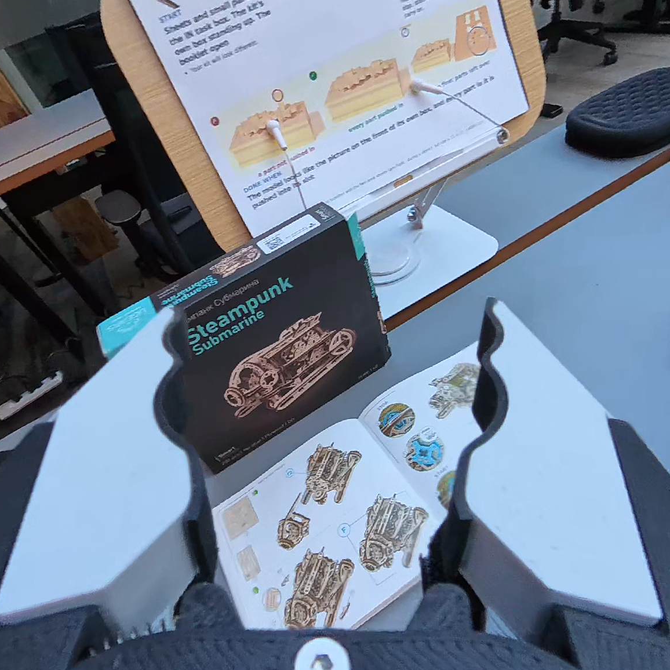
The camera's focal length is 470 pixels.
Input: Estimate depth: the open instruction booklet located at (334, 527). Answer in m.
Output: About 0.346 m.
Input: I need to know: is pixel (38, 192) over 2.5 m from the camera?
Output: no
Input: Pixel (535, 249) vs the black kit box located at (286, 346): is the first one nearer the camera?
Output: no
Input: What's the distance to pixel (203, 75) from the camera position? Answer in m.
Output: 0.348 m or so.
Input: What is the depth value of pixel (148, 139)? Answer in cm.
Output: I'd estimate 105.9 cm.
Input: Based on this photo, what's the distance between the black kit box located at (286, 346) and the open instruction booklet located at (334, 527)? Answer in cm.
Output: It comes to 14.3 cm.
